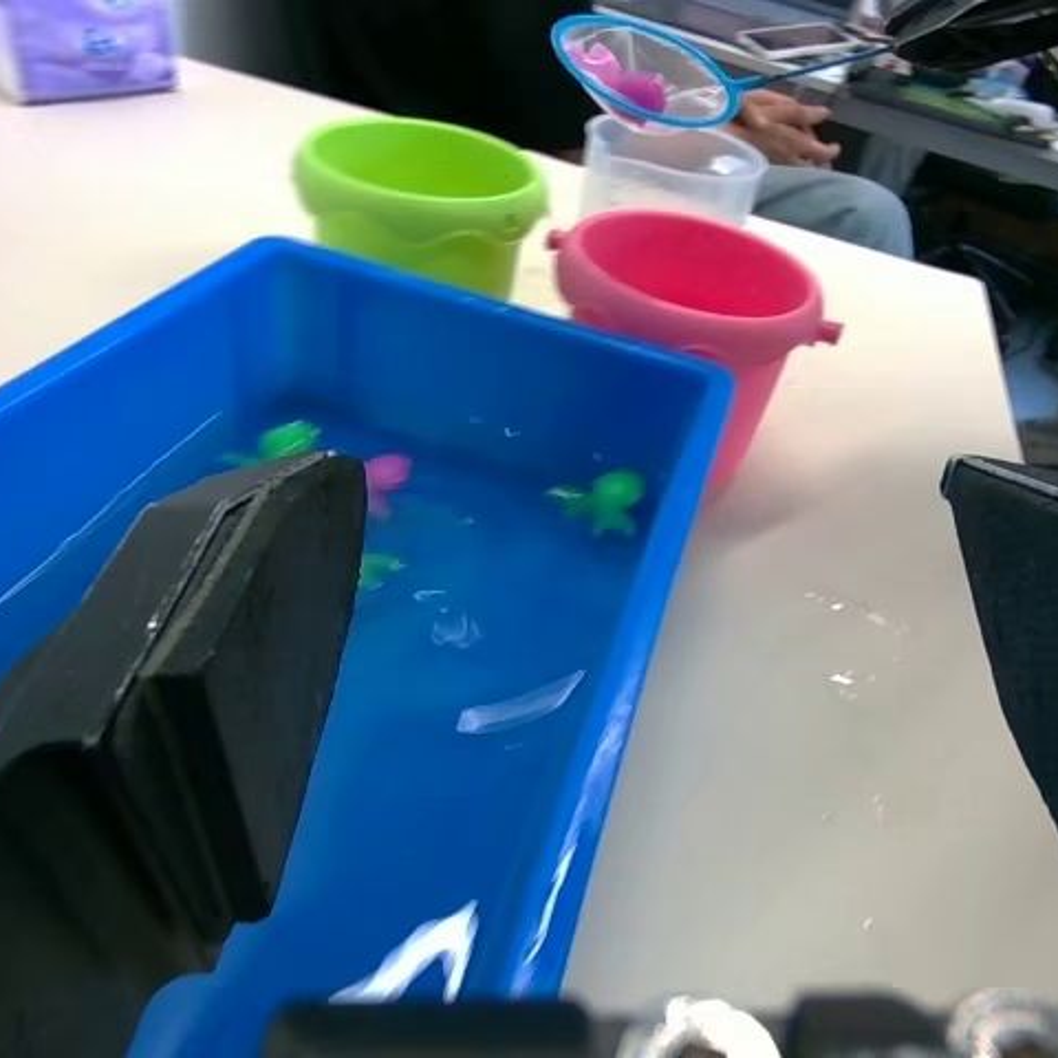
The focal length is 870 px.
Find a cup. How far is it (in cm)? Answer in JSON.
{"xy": [430, 170], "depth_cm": 42.3}
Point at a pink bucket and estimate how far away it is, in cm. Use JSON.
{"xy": [677, 281], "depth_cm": 40.3}
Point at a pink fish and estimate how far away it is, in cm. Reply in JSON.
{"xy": [386, 472], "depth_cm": 32.3}
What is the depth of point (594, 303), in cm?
32.8
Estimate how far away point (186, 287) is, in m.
0.284
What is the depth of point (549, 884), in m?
0.153
